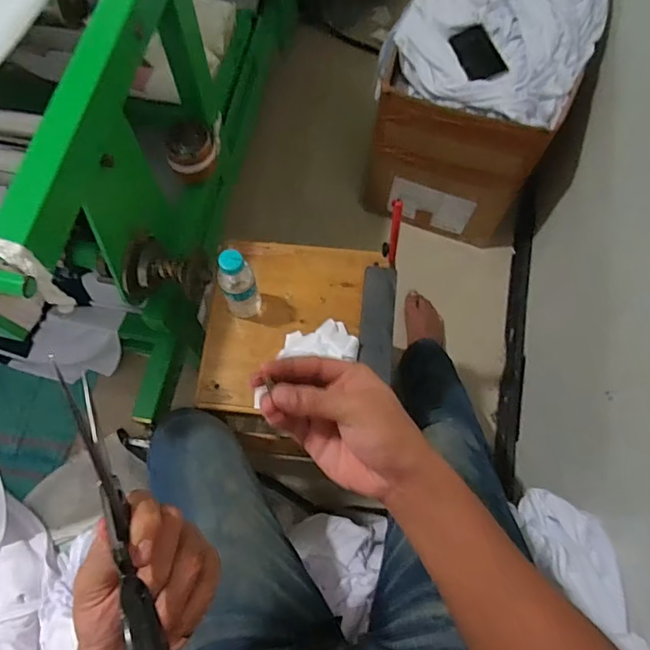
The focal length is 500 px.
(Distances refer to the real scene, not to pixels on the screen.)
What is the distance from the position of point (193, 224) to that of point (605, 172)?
80.3 centimetres

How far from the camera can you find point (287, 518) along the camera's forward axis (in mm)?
1016

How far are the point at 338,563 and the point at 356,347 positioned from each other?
13.25 inches

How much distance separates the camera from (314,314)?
2.514 feet

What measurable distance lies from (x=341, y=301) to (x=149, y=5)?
45.7cm

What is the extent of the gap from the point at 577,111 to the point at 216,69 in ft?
2.896

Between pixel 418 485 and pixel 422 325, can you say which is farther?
pixel 422 325

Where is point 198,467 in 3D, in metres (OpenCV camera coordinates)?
(-0.162, 0.181, 0.625)

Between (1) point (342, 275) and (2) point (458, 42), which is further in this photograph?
(2) point (458, 42)

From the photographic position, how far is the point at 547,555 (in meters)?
0.697

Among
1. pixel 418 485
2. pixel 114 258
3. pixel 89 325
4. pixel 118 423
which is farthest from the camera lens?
pixel 118 423

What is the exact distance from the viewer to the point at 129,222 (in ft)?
2.322

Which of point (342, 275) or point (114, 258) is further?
point (342, 275)

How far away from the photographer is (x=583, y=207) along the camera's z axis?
3.553ft

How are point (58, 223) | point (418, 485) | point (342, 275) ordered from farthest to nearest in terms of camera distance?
point (342, 275), point (58, 223), point (418, 485)

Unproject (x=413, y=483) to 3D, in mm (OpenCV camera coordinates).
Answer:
(67, 121, 385)

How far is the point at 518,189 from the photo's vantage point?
1.207 meters

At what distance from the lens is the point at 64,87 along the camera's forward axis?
0.518 m

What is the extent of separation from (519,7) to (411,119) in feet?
1.060

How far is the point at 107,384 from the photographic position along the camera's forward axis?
1.219m

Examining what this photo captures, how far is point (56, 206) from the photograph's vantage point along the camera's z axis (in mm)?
499

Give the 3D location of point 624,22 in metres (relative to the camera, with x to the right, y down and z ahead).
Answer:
(0.645, -0.651, 1.132)

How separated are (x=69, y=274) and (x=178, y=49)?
37.7 cm
